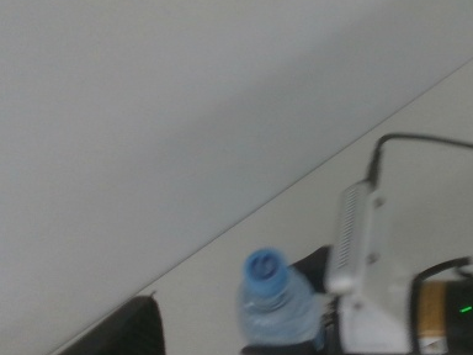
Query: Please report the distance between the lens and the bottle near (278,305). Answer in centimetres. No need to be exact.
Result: Estimated at 41 centimetres.
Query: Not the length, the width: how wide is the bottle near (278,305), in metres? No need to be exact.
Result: Looks like 0.06 metres.
